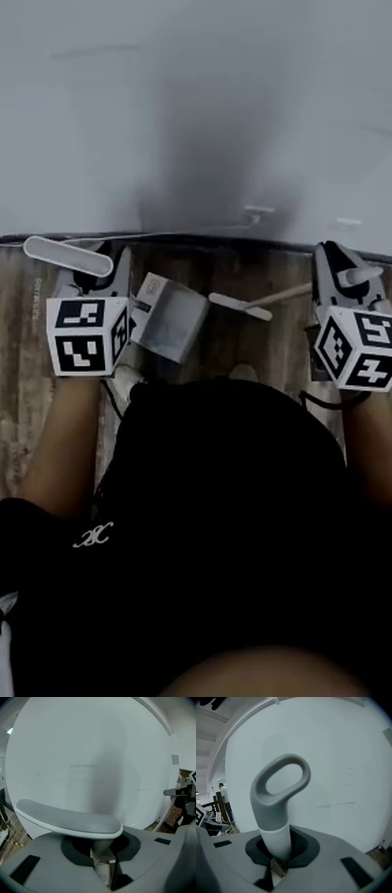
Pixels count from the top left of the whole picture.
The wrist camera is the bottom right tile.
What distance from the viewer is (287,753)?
0.31 metres

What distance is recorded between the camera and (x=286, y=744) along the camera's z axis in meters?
0.30

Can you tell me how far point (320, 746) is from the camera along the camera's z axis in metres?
0.27

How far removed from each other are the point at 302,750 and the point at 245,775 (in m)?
0.50

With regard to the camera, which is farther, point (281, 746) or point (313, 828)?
point (313, 828)

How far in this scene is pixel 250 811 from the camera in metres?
0.46

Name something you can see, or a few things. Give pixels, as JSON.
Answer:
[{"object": "broom handle", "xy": [276, 793]}]

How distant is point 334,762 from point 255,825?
833 millimetres

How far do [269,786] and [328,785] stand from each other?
1.227 ft

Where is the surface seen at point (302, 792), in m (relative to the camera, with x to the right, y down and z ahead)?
(0.049, -0.015, 0.342)

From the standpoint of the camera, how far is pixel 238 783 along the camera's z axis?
1.426 feet

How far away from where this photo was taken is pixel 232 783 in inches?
18.12

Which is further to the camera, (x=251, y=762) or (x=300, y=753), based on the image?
(x=251, y=762)

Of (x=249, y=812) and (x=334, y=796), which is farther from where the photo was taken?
(x=249, y=812)

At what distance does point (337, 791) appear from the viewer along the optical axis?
0.996ft

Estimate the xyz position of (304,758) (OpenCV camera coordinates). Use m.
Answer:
(0.063, -0.210, 0.304)

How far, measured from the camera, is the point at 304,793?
0.34m

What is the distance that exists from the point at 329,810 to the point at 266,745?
624 mm
